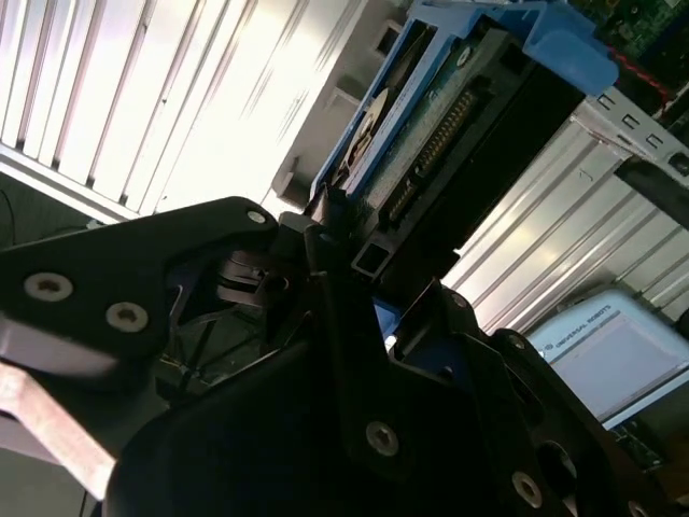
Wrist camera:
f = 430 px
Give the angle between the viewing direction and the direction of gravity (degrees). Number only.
32
